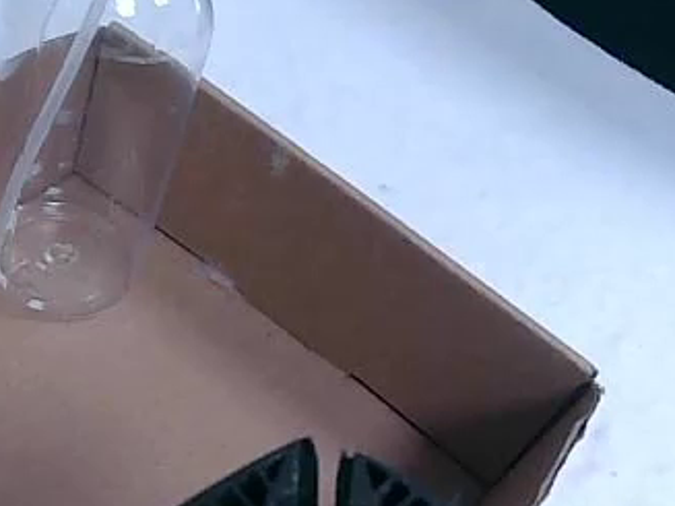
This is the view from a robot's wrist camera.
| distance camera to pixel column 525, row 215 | 0.35 m. |
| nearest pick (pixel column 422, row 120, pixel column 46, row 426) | Pixel column 46, row 426. |
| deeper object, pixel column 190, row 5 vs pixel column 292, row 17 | Pixel column 292, row 17. |
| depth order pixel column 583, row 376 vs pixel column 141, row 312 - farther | Pixel column 141, row 312. |
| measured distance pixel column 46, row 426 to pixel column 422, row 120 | 0.21 m. |
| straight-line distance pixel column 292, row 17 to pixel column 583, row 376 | 0.23 m. |
